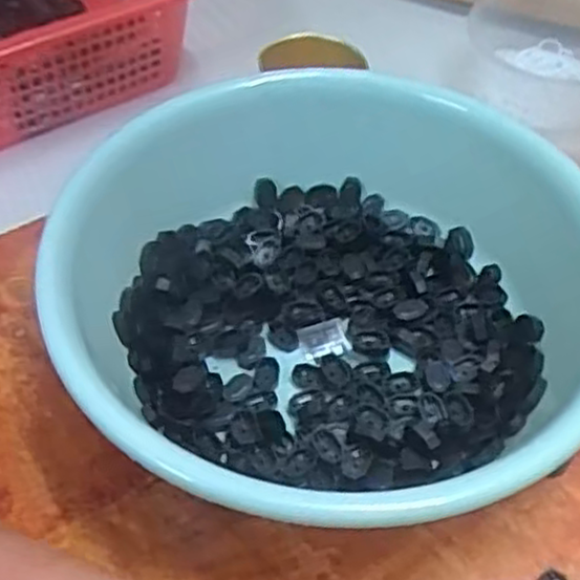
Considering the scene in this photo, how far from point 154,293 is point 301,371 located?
10.2cm

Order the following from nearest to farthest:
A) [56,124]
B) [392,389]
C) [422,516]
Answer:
1. [422,516]
2. [392,389]
3. [56,124]

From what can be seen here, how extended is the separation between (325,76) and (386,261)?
0.410 feet

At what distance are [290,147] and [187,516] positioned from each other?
248 mm

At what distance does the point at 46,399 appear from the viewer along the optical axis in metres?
0.464

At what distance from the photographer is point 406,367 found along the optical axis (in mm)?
473

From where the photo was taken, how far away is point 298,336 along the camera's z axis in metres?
0.486

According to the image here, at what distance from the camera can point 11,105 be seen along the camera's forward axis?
23.59 inches

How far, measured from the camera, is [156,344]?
18.03 inches

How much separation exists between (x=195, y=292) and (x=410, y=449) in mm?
166

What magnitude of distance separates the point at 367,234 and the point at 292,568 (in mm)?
228

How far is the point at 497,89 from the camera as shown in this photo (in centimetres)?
69.2

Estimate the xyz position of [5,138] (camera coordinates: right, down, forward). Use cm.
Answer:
(-22.3, -11.8, 62.4)

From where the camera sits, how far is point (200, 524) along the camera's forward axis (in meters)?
0.416

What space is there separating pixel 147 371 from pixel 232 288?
0.282 ft

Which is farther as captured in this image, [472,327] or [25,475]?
[472,327]

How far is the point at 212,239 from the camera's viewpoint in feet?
1.715

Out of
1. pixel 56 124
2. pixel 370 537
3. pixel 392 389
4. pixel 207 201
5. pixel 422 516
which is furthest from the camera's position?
pixel 56 124

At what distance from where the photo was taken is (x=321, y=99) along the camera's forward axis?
518 mm

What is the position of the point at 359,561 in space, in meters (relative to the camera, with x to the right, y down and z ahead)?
(0.036, 0.141, 0.404)

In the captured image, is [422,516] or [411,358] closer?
[422,516]

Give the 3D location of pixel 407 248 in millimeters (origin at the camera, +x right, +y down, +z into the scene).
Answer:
(78, -28, 526)

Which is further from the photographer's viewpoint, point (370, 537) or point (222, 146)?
point (222, 146)
